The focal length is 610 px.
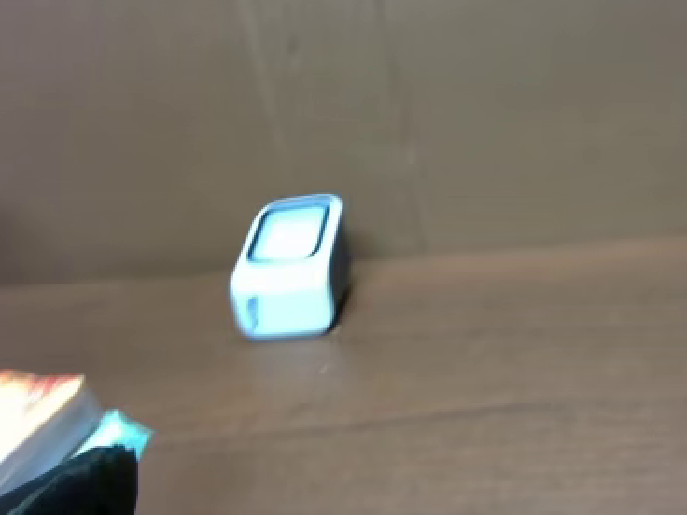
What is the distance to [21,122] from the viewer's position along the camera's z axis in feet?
2.511

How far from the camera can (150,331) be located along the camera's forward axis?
63.3 cm

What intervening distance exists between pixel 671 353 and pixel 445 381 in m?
0.160

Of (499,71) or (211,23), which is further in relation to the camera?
(211,23)

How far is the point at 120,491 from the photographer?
9.8 centimetres

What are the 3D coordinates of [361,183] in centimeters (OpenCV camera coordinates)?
(2.1, -7.8, 64.6)

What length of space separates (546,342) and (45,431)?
0.329m

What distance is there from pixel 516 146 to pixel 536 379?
0.258m

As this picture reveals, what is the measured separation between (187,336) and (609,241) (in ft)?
1.378

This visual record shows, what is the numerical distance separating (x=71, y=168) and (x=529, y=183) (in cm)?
53.8

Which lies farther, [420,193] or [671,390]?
[420,193]

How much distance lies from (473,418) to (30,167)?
648 mm

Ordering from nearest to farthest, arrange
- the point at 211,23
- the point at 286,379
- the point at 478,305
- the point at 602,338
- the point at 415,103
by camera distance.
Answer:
the point at 602,338, the point at 286,379, the point at 478,305, the point at 415,103, the point at 211,23

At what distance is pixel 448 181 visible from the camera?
0.612 meters

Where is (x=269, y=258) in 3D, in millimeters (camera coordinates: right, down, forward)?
(-63, 1, 554)

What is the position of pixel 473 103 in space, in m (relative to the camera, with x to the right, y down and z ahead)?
(0.126, -0.148, 0.571)

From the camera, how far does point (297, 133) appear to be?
648 mm

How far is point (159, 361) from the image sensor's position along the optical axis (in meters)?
0.568

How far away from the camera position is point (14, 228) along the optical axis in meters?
0.842

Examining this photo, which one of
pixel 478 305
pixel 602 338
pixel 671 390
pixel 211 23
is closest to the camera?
pixel 671 390

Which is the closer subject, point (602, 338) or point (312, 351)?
point (602, 338)

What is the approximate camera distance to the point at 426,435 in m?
0.384

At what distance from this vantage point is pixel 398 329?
0.517 m
